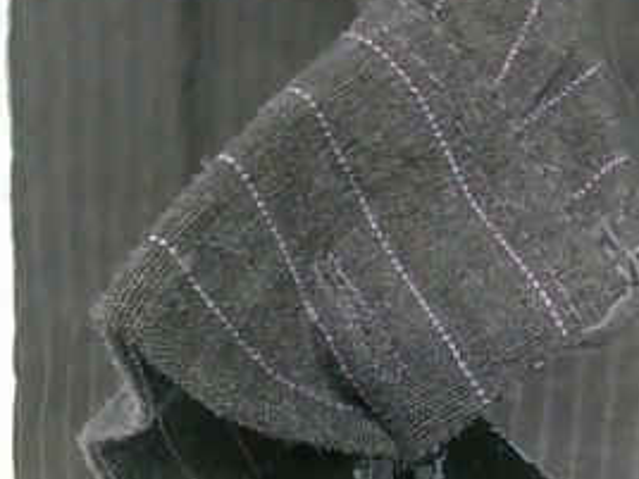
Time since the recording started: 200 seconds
(1) How far from the camera would you say pixel 606,463 is?
Solution: 33.5 centimeters
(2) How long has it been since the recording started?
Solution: It has been 200 seconds since the recording started.
(3) Compare pixel 218,89 with the pinstriped cloth seen at 387,275: which one is closer to the camera?
Solution: The pinstriped cloth seen at 387,275
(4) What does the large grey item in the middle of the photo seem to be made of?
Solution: It seems to be made of woven fabric.
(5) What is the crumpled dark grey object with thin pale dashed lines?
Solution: It is a piece of pinstriped cloth.
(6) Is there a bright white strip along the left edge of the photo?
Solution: Yes, a bright white strip runs along the left edge.
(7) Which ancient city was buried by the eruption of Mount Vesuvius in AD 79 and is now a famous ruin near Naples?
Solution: Pompeii was buried by that eruption.
